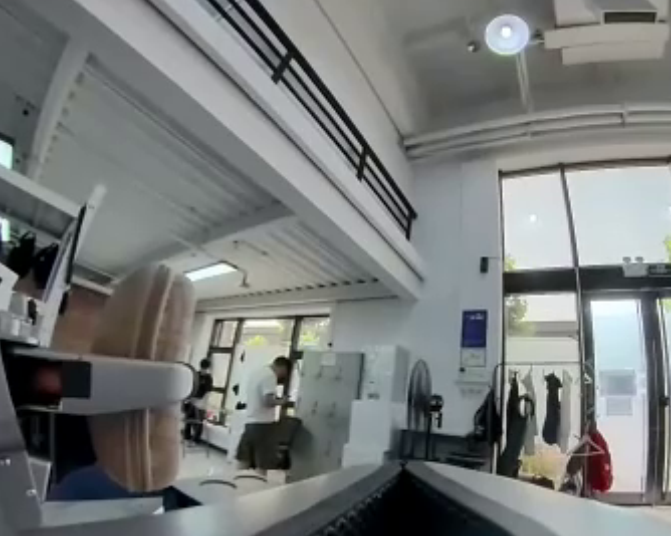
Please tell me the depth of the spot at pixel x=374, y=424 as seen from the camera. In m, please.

~3.04 m.

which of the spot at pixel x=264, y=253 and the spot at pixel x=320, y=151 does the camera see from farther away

The spot at pixel x=264, y=253.

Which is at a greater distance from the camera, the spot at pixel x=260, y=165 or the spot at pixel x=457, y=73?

The spot at pixel x=457, y=73.

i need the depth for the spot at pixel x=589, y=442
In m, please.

~1.80 m.

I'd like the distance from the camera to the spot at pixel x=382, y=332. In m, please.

~4.03 m.

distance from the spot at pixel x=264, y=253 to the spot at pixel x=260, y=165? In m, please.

~1.94 m.

